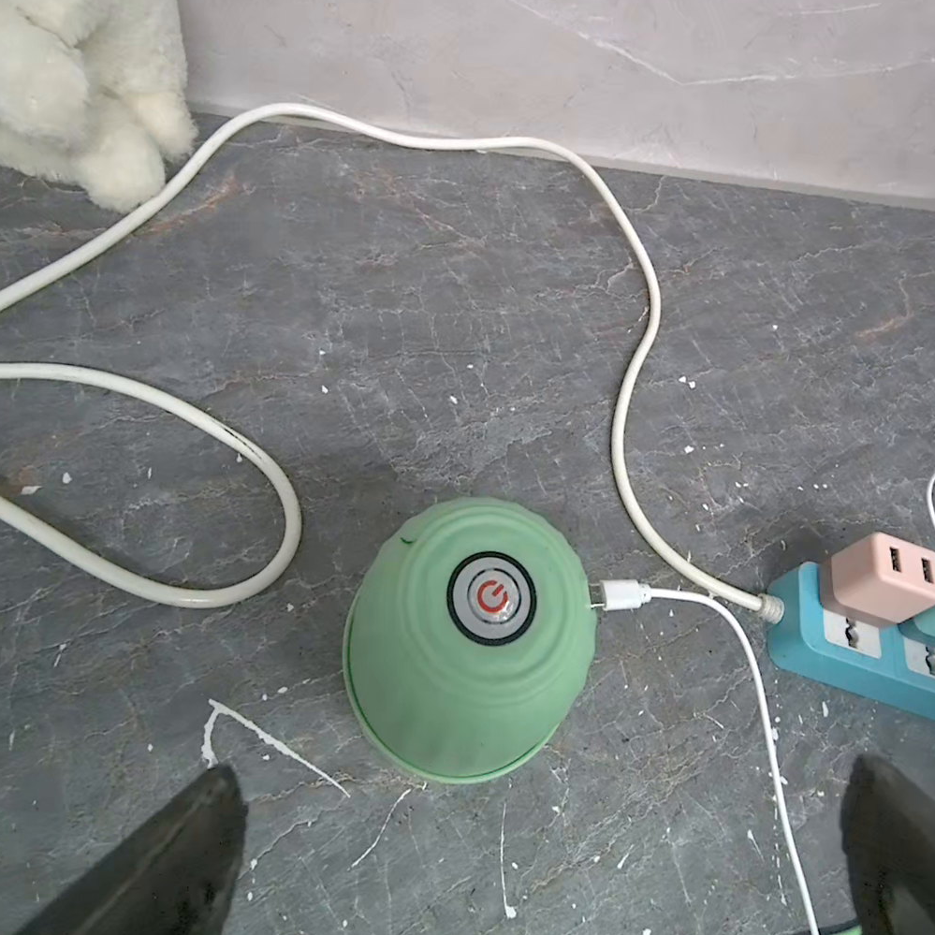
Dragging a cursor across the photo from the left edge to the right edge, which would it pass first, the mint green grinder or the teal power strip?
The mint green grinder.
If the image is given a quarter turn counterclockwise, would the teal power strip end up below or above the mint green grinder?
Above.
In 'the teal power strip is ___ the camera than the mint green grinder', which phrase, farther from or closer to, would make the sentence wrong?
Closer to.
